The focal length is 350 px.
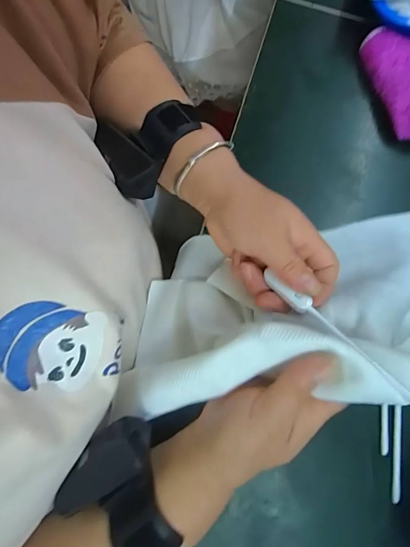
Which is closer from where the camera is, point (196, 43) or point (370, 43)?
point (370, 43)

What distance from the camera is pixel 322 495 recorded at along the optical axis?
1.022 ft

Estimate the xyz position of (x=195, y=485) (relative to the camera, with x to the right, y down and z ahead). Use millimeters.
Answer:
(-4, 131, 241)

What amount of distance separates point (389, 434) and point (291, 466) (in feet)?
0.296

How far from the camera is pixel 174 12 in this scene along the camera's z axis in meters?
0.615

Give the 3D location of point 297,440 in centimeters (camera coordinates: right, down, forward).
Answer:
(6.0, 10.3, 22.9)

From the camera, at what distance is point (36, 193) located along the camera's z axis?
18.4 centimetres

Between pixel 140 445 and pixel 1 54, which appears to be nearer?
pixel 1 54

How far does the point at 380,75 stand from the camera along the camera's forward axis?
0.338 meters

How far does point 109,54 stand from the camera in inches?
10.71

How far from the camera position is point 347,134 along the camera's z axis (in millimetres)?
354

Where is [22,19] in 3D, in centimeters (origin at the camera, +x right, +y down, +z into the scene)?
(-9.4, -13.2, 17.3)

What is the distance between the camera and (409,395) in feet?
0.684

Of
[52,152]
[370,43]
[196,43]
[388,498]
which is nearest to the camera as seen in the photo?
[52,152]

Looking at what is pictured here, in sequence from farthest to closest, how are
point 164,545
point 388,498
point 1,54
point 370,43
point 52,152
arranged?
point 370,43 → point 388,498 → point 164,545 → point 52,152 → point 1,54

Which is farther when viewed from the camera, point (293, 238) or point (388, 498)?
point (388, 498)

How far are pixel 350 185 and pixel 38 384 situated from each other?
319 millimetres

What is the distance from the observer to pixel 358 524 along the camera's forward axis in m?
0.302

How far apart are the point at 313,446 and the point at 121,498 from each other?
0.165 m

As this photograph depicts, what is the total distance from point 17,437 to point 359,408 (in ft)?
0.871

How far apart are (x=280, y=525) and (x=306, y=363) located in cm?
17.0

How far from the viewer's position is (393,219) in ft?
1.084

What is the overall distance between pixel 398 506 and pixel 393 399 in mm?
152
